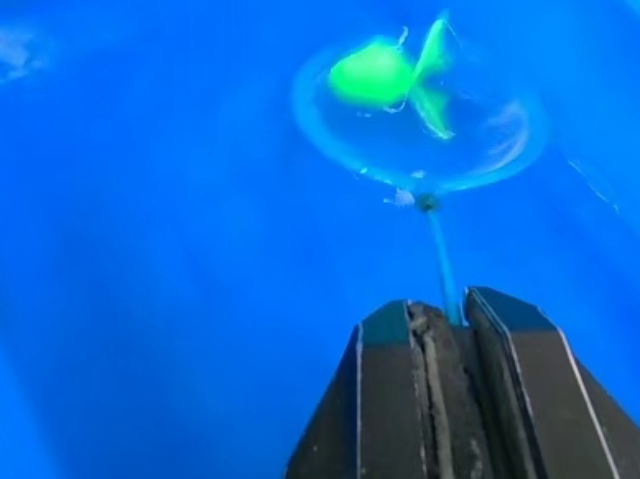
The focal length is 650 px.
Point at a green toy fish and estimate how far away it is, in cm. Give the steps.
Pixel: (377, 78)
Edge pixels: (329, 82), (425, 76)
Size in pixels = √((425 − 329)² + (82 − 76)²) = 96 px
Real size ≈ 2.8 cm
Depth = focal length × real size / size in pixels = 650 × 2.8 / 96 = 19.0 cm
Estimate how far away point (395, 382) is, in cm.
6.8
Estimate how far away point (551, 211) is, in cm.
18.7
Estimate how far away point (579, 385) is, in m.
0.067
